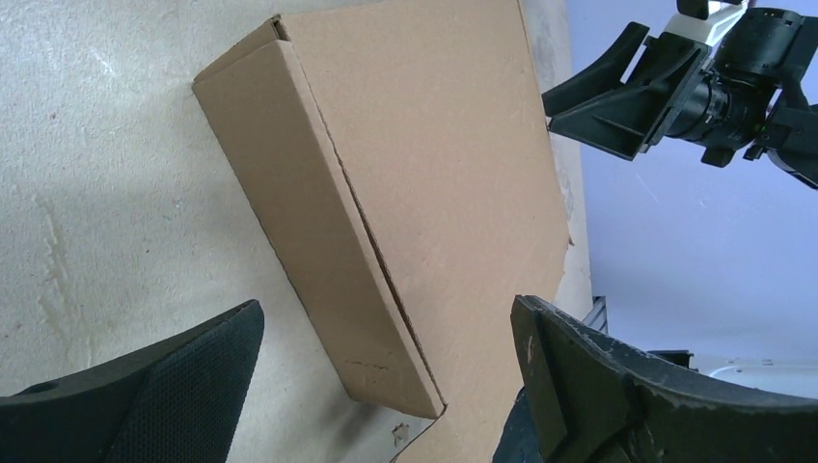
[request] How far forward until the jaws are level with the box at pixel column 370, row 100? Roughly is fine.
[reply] 0.08 m
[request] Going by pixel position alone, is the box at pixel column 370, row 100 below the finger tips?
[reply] no
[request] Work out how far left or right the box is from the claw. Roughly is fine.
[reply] left 0.01 m
